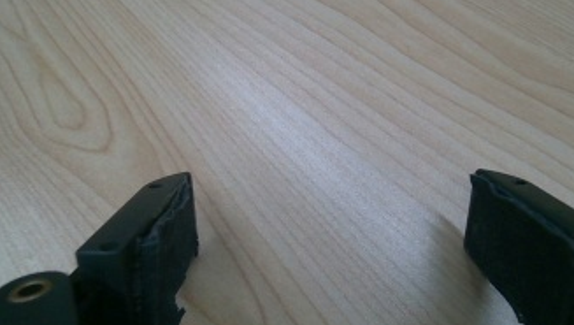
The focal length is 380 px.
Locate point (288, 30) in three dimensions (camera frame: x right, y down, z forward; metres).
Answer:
(0.001, -0.050, 0.146)

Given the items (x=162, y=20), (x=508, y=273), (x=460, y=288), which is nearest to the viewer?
(x=508, y=273)

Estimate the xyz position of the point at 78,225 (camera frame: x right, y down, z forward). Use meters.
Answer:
(-0.059, 0.018, 0.108)

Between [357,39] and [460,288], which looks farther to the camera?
[357,39]

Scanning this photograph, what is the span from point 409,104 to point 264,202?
0.198 ft

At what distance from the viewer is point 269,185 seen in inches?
4.46

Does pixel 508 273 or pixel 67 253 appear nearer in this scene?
pixel 508 273

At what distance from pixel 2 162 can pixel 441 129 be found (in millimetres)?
139

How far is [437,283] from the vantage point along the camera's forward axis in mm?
98

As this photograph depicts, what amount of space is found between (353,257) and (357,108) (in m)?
0.051

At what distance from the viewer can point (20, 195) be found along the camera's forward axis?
11.3 cm

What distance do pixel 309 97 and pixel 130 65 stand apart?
6.6cm

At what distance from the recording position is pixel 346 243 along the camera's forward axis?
0.342 feet

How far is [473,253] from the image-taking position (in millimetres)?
101

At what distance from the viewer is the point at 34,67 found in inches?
5.46

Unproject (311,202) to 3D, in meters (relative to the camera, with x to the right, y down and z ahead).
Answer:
(0.007, 0.012, 0.111)

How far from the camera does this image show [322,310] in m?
0.095

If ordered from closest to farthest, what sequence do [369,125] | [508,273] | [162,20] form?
1. [508,273]
2. [369,125]
3. [162,20]

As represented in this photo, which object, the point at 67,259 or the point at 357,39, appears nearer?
the point at 67,259

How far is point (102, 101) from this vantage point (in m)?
0.130

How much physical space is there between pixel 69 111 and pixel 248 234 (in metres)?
0.075

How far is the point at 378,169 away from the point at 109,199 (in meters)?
0.081

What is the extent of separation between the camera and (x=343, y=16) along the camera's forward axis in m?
0.150
